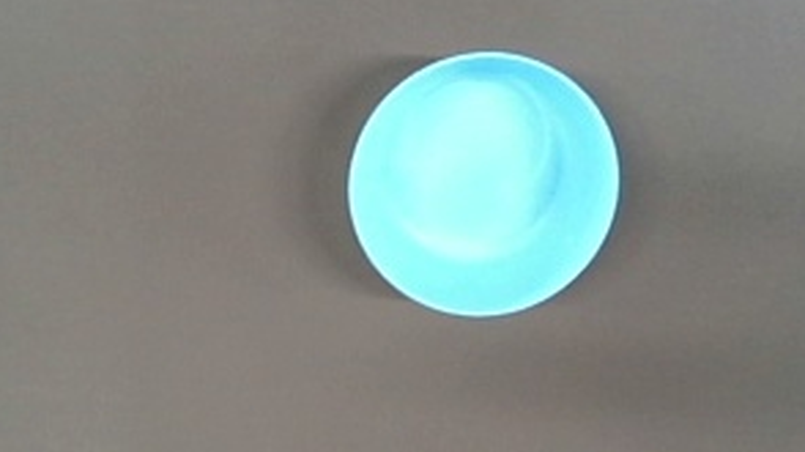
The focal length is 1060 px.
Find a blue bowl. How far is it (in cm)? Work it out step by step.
Pixel: (486, 157)
Opposite edges: (387, 280), (579, 89)
Size in the image = sqrt((579 - 387)^2 + (280 - 89)^2) = 271 px
True size ≈ 12.2 cm
Distance from the camera = focal length * true size / size in the image = 1060 * 12.2 / 271 = 47.7 cm
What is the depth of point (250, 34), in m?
0.49
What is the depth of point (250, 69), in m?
0.49
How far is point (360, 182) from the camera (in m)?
0.48
